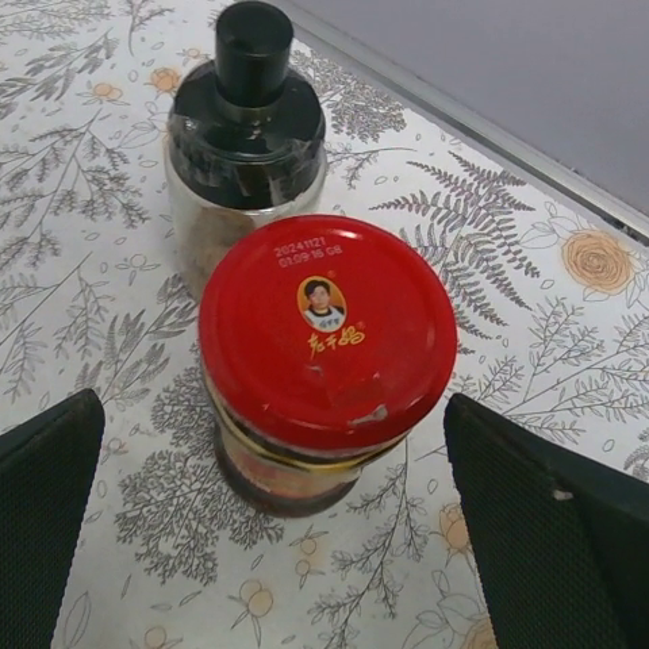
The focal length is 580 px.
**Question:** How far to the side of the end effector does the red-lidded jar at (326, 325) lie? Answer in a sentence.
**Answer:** To line the gripper up with the red-lidded jar at (326, 325), it needs to move 1.3 cm to the right.

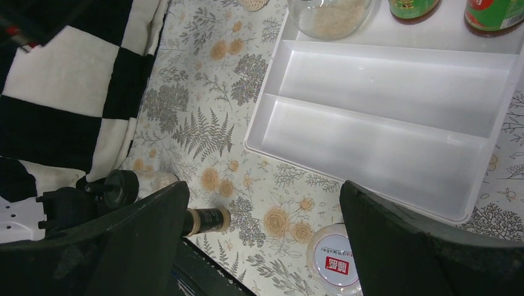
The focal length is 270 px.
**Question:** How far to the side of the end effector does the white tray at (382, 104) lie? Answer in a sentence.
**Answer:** To line the gripper up with the white tray at (382, 104), it needs to move 14.5 cm to the right.

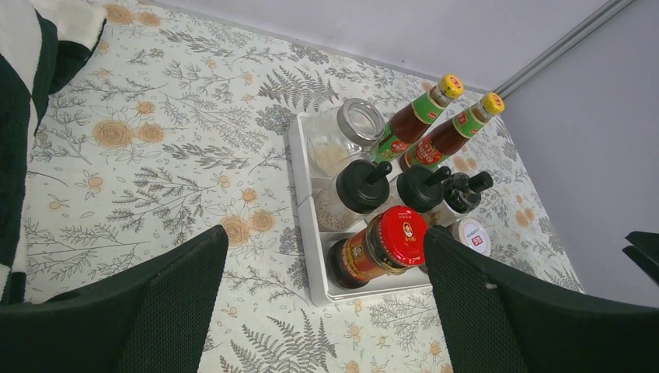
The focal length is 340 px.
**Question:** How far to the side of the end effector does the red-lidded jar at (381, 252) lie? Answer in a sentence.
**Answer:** To line the gripper up with the red-lidded jar at (381, 252), it needs to move 5.4 cm to the right.

